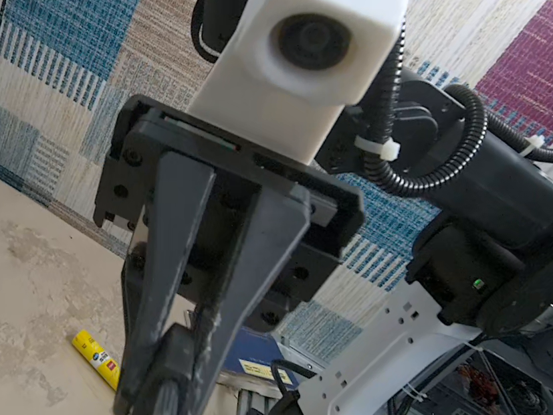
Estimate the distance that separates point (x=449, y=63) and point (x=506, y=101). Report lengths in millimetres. 92 millimeters
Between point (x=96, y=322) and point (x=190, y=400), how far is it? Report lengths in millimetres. 584 millimeters
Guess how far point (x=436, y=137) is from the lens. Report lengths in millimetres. 313 millimeters
